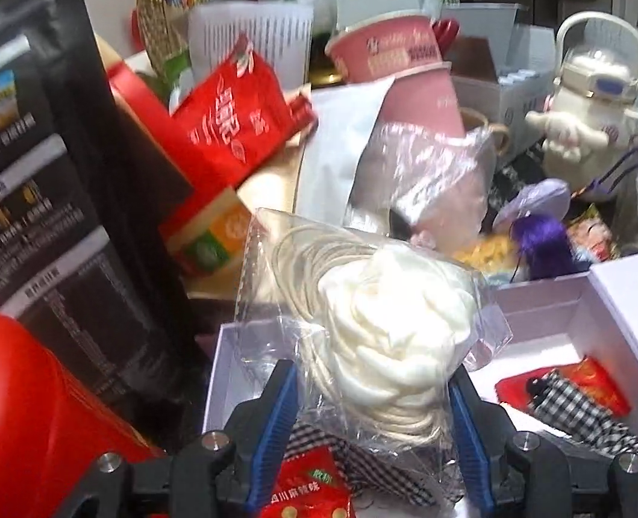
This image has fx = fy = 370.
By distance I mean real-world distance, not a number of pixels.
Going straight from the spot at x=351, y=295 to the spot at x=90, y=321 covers 13.6cm.
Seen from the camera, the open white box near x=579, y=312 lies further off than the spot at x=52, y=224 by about 5.0cm.
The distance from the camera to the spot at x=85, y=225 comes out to 14.7cm.
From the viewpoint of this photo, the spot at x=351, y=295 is 11.1cm away.
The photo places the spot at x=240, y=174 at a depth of 25.5cm.
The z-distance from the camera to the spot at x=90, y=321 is 15.9cm.
